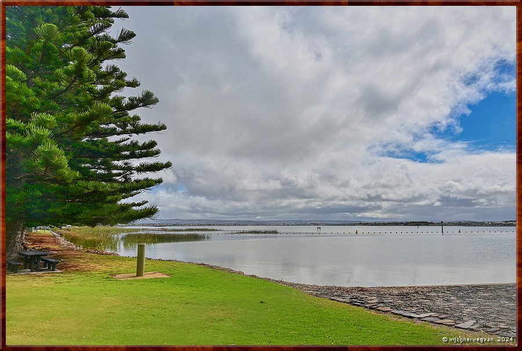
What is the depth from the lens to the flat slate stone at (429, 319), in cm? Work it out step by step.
Opposite edges: (420, 319), (438, 319)
Physical size across the line of sight ~ 21.1 cm
Size in the image = 438 - 420 = 18 px
Focal length ~ 350 px
Distance from the camera = focal length * physical size / size in the image = 350 * 21.1 / 18 = 410.3 cm
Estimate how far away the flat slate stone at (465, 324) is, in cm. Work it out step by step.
Opposite edges: (456, 327), (476, 321)
Physical size across the line of sight ~ 23.8 cm
Size in the image = sqrt((476 - 456)**2 + (327 - 321)**2) = 21 px
Distance from the camera = focal length * physical size / size in the image = 350 * 23.8 / 21 = 396.7 cm
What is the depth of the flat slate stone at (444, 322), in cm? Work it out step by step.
Opposite edges: (432, 321), (455, 322)
Physical size across the line of sight ~ 26.7 cm
Size in the image = sqrt((455 - 432)**2 + (322 - 321)**2) = 23 px
Distance from the camera = focal length * physical size / size in the image = 350 * 26.7 / 23 = 406.3 cm
